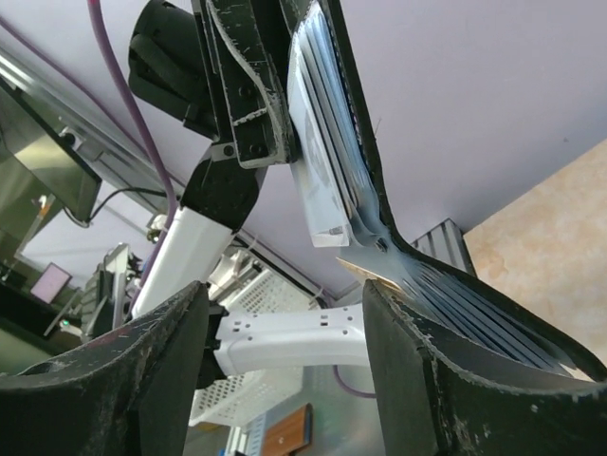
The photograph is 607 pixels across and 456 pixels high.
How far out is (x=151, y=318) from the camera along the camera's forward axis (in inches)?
4.04

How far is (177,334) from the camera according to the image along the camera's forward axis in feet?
0.343

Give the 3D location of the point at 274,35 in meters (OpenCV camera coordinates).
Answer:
(-0.015, -0.099, 0.212)

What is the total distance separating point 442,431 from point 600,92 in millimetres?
685

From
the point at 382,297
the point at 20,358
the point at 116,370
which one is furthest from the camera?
the point at 20,358

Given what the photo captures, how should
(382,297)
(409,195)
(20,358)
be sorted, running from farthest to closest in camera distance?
(20,358) → (409,195) → (382,297)

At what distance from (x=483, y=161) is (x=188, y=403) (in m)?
0.655

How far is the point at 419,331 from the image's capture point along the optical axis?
0.096 metres

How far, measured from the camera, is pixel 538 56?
1.851 ft

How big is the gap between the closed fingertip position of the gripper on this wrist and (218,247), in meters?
0.241

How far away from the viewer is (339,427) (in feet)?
2.041

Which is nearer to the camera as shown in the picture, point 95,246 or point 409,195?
point 409,195

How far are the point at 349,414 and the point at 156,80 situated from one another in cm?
53.7

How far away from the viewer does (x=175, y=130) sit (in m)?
0.682

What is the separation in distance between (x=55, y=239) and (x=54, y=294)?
1.507ft

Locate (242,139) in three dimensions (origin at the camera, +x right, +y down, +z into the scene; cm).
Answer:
(-3.0, -4.4, 20.3)

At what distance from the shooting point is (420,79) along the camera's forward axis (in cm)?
60.0

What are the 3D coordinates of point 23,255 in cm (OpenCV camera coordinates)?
(-228.1, 22.0, 327.0)

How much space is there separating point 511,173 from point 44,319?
16.212ft

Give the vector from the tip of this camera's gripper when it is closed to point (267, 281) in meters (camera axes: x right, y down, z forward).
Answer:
(-0.071, 0.094, 0.739)

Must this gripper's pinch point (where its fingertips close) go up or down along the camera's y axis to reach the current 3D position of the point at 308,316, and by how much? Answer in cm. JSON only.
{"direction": "down", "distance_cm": 8.2}

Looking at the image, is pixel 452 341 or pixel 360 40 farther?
pixel 360 40

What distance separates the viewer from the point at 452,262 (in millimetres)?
656

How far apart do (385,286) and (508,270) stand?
498mm

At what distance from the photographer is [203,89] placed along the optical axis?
0.300 meters

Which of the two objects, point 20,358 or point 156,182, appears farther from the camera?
point 20,358

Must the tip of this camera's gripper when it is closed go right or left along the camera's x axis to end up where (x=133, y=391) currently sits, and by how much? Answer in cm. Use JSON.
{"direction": "left", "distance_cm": 2.6}
